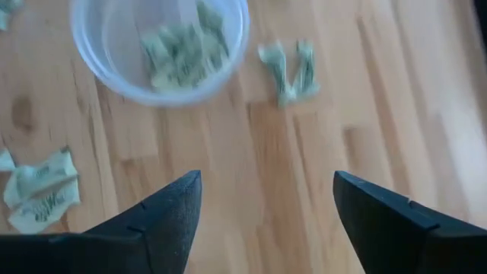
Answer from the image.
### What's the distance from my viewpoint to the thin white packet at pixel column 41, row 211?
8.2 inches, roughly.

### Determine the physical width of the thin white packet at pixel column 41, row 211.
1.0 inches

